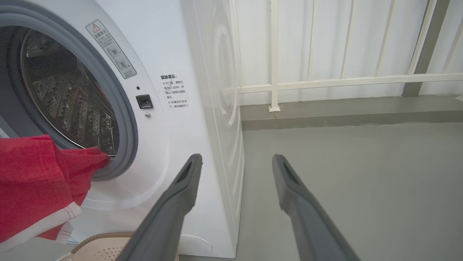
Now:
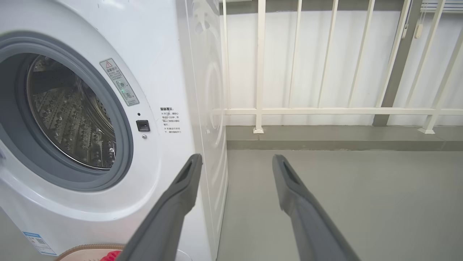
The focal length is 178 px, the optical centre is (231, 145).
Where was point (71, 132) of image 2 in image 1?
[80, 119]
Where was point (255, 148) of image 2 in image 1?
[271, 128]
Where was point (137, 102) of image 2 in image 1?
[134, 73]
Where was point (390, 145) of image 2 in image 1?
[424, 117]
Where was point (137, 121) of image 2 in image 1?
[137, 97]
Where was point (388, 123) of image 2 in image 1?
[420, 92]
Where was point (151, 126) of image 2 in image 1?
[153, 101]
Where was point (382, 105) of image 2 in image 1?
[415, 71]
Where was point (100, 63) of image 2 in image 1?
[86, 27]
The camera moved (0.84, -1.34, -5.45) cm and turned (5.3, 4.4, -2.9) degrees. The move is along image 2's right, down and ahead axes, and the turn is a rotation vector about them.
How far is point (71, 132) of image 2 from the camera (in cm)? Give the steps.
Match in image 1: (80, 119)
Lens distortion: small
Corrected for the turn = (80, 119) rotated by (-5.3, -4.4, 2.9) degrees = (58, 126)
Parallax in x = 58 - 71 = -13 px
Pixels from centre = 58 - 231 = -173 px
Depth = (focal length * move right - pixels from centre * move ahead) / parallax = (178 * 0.84 - (-173) * (-5.45)) / (-13) = (149.52 - 942.85) / (-13) = -793.33 / (-13) = 61.0 cm
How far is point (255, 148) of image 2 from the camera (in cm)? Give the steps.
Match in image 1: (271, 128)
Lens distortion: small
Corrected for the turn = (271, 128) rotated by (-5.3, -4.4, 2.9) degrees = (257, 146)
Parallax in x = 257 - 255 = 2 px, too small to triangulate
Depth ≈ 118.0 cm
